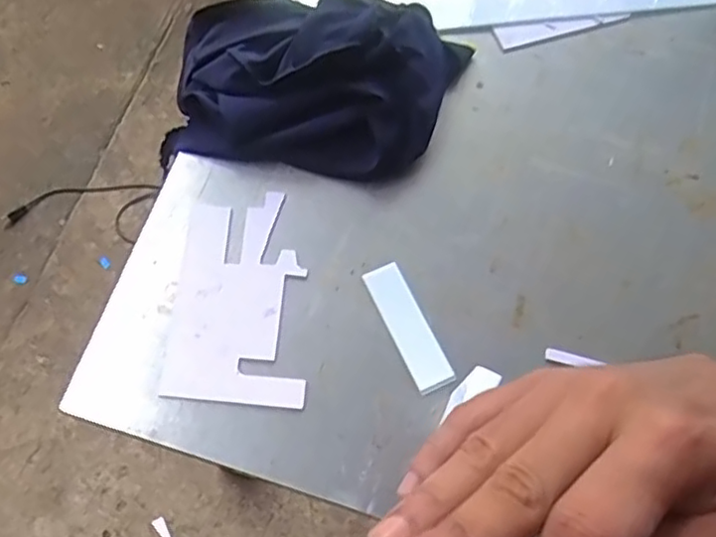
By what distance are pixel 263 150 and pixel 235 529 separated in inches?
34.44

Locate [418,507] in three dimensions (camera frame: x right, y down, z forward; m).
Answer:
(0.020, 0.077, 0.211)

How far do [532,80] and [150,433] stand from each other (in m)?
0.613

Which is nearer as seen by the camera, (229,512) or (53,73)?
(229,512)

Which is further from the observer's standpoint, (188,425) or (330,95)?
(330,95)

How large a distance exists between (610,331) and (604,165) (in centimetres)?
20.3

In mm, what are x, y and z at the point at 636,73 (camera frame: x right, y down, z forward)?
(352, -246, 849)

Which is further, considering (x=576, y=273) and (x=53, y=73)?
(x=53, y=73)

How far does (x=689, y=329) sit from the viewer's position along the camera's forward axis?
2.284ft

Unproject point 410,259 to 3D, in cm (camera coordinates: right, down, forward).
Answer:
(5.6, -0.9, 70.1)

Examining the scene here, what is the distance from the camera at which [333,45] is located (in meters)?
0.719

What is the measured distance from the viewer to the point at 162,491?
1335 mm

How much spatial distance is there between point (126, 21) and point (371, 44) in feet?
4.864

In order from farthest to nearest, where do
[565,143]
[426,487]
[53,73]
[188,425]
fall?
1. [53,73]
2. [565,143]
3. [188,425]
4. [426,487]

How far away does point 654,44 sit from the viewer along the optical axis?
0.844 meters

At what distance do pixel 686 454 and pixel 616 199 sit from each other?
607mm

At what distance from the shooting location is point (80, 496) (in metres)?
1.323

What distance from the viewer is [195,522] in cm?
131.0

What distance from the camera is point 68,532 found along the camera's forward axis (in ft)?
4.258

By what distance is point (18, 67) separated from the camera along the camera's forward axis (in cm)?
179.4

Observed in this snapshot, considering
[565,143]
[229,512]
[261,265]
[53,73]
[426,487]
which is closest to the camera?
[426,487]

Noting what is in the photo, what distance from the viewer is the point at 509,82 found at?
2.706 feet

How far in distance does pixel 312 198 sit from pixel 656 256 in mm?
383
